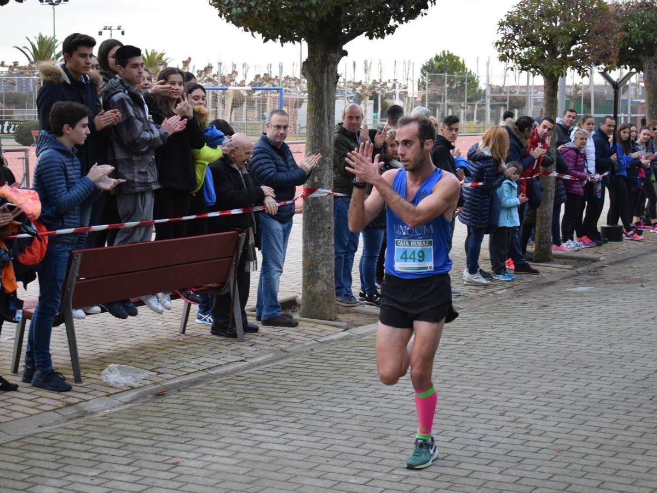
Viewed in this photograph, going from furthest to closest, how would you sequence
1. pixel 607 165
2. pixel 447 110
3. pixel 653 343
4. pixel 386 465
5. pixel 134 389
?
pixel 447 110
pixel 607 165
pixel 653 343
pixel 134 389
pixel 386 465

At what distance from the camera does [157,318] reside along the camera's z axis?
9.41m

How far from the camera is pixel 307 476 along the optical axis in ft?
16.8

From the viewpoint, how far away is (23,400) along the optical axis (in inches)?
258

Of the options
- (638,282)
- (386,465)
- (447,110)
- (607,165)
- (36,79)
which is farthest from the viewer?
(447,110)

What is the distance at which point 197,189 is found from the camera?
27.7 feet

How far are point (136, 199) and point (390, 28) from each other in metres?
3.24

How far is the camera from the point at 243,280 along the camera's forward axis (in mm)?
8787

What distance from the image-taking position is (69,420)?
247 inches

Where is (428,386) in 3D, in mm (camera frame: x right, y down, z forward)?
(577, 808, 5450)

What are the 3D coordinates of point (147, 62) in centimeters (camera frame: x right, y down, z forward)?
(-1244, -1266, 6458)

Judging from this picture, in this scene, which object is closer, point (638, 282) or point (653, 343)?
point (653, 343)

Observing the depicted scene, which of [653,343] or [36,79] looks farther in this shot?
[36,79]

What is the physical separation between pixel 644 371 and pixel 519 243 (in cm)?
555

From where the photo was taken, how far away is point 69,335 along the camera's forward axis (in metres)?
6.93

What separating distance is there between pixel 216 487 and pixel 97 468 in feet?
2.53

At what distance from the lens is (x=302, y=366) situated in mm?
7724

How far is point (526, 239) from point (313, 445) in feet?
28.5

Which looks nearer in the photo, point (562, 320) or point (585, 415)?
point (585, 415)

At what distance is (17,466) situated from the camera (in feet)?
17.5

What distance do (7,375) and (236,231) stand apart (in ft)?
7.63

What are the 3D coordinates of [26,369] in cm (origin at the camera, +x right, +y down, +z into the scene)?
(-224, 91, 695)

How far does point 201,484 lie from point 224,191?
3.95 m
